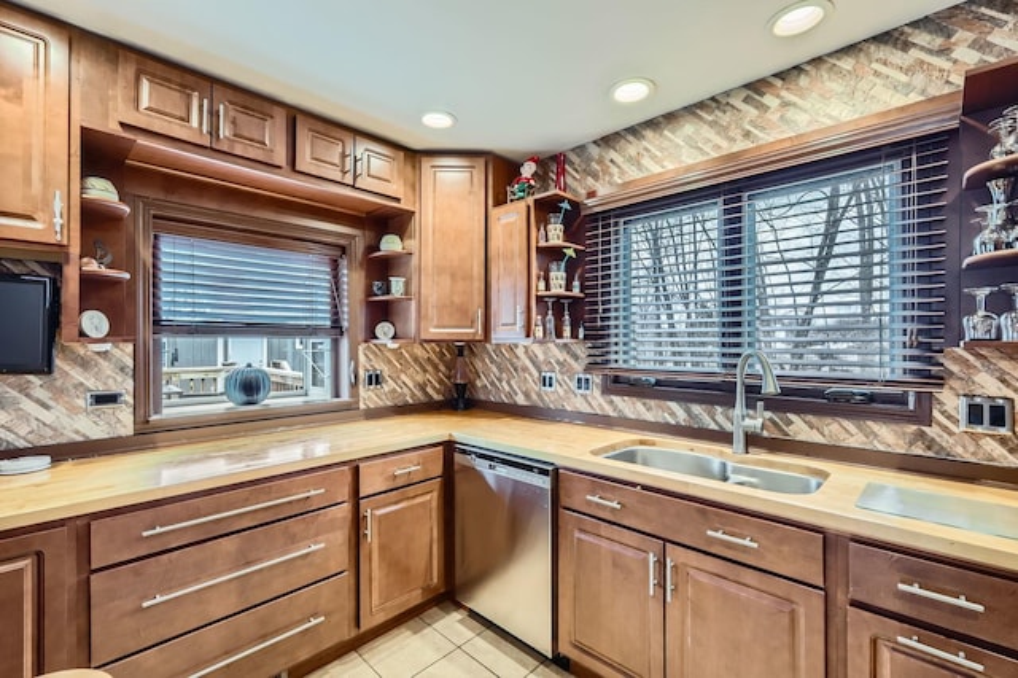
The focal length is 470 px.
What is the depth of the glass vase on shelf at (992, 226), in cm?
142.2
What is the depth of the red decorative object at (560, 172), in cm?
259.8
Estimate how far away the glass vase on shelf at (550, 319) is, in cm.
255.3
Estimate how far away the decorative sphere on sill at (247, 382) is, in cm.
242.6
